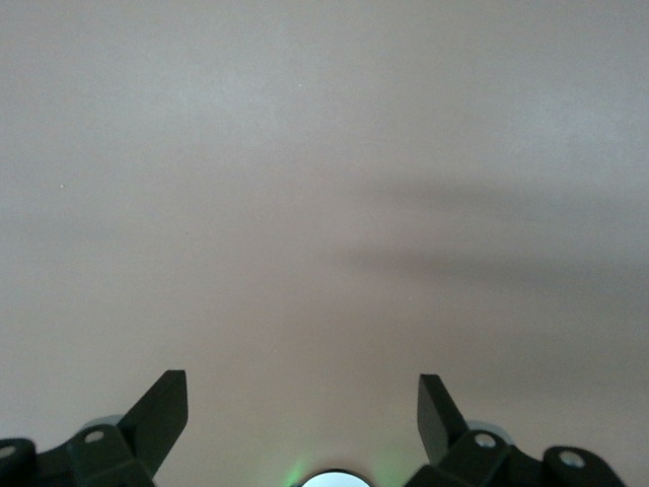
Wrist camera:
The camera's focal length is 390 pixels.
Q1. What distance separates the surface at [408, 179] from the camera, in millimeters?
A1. The surface at [408, 179] sits about 558 mm away.

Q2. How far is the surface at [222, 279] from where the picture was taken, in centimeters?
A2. Roughly 61.4 cm.

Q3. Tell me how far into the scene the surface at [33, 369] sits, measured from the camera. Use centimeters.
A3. About 67.7 cm from the camera.

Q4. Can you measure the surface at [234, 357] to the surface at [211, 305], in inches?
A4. Straight line: 3.8 in.

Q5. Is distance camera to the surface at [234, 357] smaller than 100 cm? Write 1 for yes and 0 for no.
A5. 1

